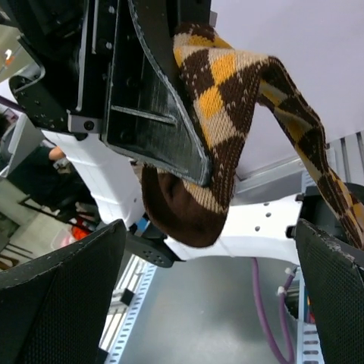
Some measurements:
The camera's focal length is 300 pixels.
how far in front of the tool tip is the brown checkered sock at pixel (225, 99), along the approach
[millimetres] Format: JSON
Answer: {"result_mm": 22}
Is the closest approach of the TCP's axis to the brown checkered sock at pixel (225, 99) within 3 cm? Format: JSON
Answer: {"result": false}
